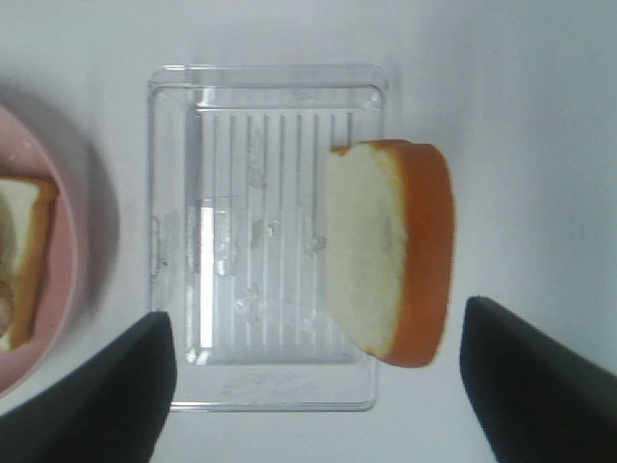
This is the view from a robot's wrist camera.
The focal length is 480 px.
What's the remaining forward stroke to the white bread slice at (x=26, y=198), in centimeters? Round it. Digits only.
19
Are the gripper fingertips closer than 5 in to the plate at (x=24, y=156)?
no
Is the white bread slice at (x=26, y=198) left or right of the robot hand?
left
